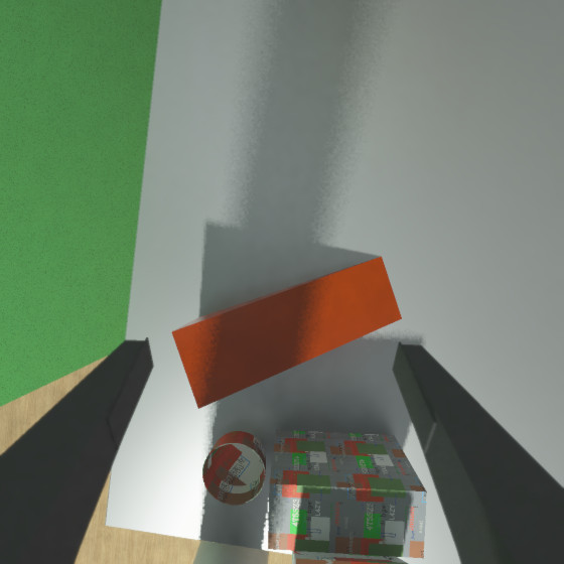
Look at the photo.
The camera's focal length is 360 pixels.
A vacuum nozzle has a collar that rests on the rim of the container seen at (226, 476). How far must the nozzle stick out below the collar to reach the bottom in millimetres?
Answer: 26
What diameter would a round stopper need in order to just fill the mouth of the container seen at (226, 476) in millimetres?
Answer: 61
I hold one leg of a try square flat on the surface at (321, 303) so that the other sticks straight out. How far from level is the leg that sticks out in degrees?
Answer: 67
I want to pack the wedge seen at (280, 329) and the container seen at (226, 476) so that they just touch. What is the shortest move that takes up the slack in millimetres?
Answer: 58
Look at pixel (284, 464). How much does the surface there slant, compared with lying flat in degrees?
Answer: 90
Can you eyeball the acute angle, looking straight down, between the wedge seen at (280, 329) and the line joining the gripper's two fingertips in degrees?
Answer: 20
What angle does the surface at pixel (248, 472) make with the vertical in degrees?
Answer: 90
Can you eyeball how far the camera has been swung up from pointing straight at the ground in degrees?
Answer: 3
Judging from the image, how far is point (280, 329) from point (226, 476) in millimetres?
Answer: 183
